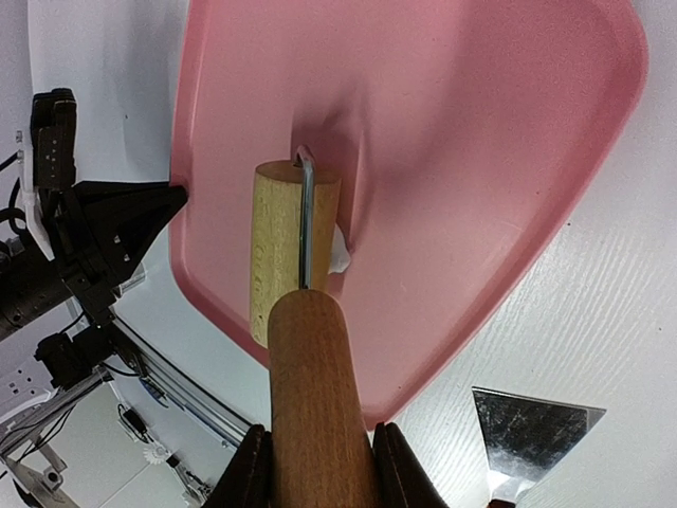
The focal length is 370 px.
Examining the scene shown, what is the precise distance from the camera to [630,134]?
10.1 centimetres

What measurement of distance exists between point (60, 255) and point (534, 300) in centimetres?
26.3

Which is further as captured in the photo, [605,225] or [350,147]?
[350,147]

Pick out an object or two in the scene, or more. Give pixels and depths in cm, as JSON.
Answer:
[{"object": "scraper", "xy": [529, 429], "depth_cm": 18.5}]

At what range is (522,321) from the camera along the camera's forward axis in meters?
0.162

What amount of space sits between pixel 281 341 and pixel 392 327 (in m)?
0.111

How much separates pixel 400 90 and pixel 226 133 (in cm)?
11.6

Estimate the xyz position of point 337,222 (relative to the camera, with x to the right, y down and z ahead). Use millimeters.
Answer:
(4, -17, 197)

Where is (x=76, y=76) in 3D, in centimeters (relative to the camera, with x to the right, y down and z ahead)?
(-27.5, -19.2, 29.5)

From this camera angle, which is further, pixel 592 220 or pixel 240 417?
pixel 240 417

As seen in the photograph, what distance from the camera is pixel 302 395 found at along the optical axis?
90 mm

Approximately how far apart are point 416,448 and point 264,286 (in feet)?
0.605

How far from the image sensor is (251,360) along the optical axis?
0.320 m

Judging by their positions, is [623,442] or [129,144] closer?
[623,442]

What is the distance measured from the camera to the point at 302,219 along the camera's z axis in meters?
0.145

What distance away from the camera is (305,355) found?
4.02 inches

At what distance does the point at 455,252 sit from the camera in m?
0.167

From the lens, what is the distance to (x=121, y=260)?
22.9 cm
